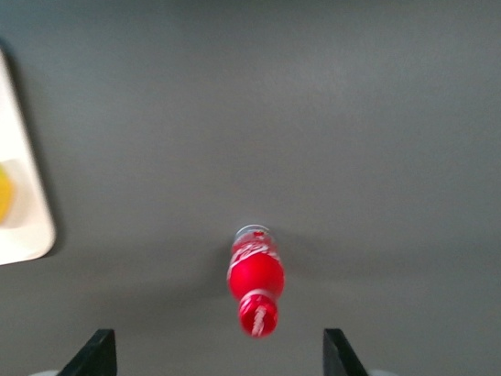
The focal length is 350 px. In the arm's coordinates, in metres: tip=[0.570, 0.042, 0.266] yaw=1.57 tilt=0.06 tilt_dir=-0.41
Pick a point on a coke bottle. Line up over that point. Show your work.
Coke bottle: pixel (256, 272)
Where the gripper would land: (235, 219)
Error right in the picture ~ 0.021 m
Error up in the picture ~ -0.017 m
Picture right, in the arm's axes = (cos(yaw), sin(yaw)) = (cos(1.57), sin(1.57)) = (0.001, 1.000)
Picture up, in the arm's axes = (-sin(yaw), cos(yaw)) = (-1.000, 0.001)
Move = error right * picture right + error up * picture up = 0.021 * (0.001, 1.000) + (-0.017) * (-1.000, 0.001) = (0.017, 0.021) m
Goal = tip + move = (0.570, 0.042) + (0.017, 0.021) = (0.587, 0.063) m
Distance to move = sqrt(0.017**2 + 0.021**2) = 0.027 m
Already lined up (within 0.02 m)? 0.027 >= 0.02, so no
